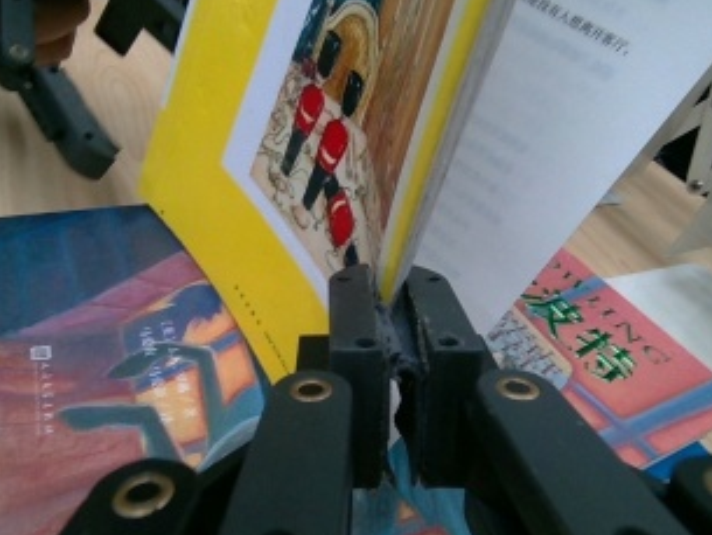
I need the actual distance from the point at x=706, y=386 to the blue book @ x=106, y=342, not the on-screen one. Measure in centimetres. Answer in JSON.
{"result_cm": 21.5}
Depth estimate for the blue book @ x=106, y=342, please. Measure in centimetres. Answer in JSON.
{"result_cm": 15.8}
Is it the point at x=449, y=377 or the point at x=589, y=304 that's farther from the camera? Answer in JSON.
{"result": "point at x=589, y=304"}
Compare the depth of the point at x=1, y=332 and the point at x=115, y=489; which is closer to the camera? Answer in JSON.
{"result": "point at x=115, y=489"}
How far back from the lens is the point at x=479, y=473? Measure in centimetres. Answer in JSON.
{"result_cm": 7.3}
Of the point at x=52, y=316 and the point at x=706, y=386, which has the smaller depth? Answer in JSON.
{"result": "point at x=52, y=316"}
